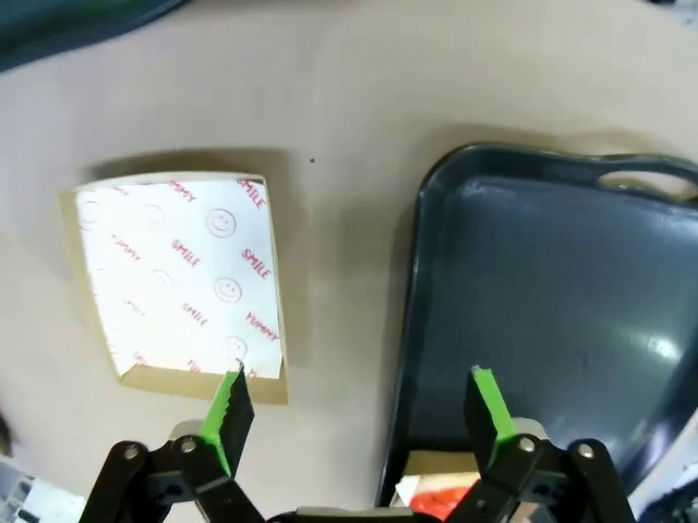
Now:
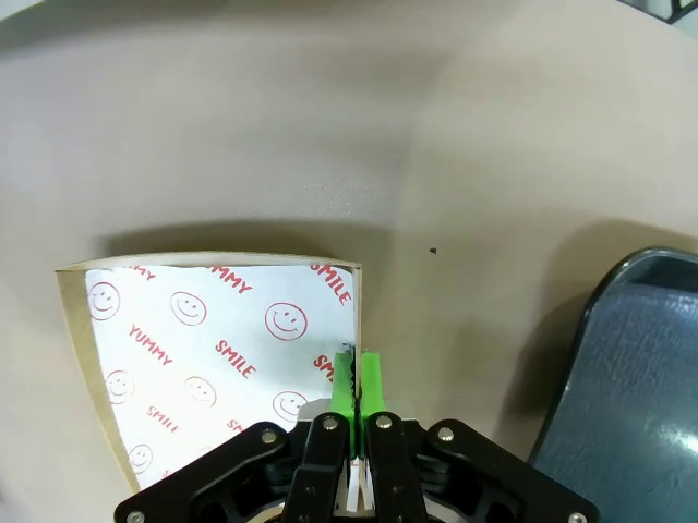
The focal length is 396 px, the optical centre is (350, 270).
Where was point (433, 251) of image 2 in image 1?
[312, 161]
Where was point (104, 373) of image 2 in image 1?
[90, 271]
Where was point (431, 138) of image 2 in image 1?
[312, 81]
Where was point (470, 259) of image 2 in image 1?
[345, 166]
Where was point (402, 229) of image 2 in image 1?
[295, 146]
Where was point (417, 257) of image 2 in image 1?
[305, 167]
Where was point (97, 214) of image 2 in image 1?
[86, 151]
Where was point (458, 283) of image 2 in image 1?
[338, 184]
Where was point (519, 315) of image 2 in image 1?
[388, 208]
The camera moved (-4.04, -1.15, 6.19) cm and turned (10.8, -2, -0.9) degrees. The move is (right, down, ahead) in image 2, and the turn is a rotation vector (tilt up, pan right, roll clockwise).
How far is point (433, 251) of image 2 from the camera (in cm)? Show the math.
Match in image 1: (312, 161)
Lens distortion: small
Without the rotation = (312, 161) rotated by (-10.8, 2, 0.9) degrees = (328, 238)
Parallax in x = 328 - 433 = -105 px
Pixels from centre = 328 - 350 = -22 px
Depth = (focal length * move right - pixels from centre * move ahead) / parallax = (396 * (-4.04) - (-22) * 6.19) / (-105) = (-1599.84 - (-136.18)) / (-105) = -1463.66 / (-105) = 13.9 cm
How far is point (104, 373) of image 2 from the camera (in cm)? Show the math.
Match in image 1: (90, 271)
Lens distortion: too large to triangulate
Estimated depth ≈ 16.4 cm
